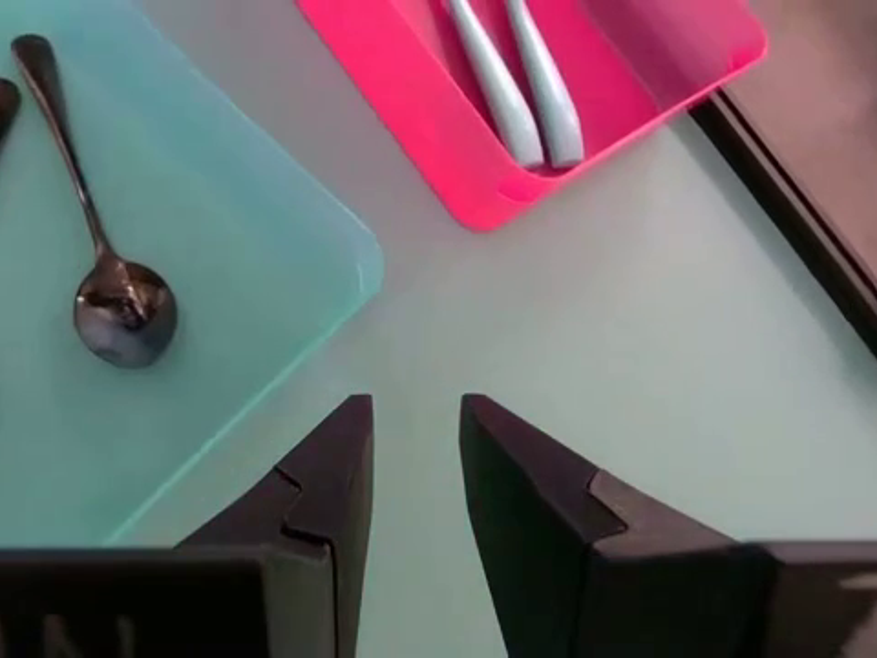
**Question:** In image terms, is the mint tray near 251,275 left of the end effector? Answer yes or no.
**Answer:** Yes

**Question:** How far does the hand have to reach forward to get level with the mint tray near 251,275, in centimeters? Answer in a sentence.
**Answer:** Along the tool axis, the mint tray near 251,275 sits beyond the tool tip by 16.4 cm.

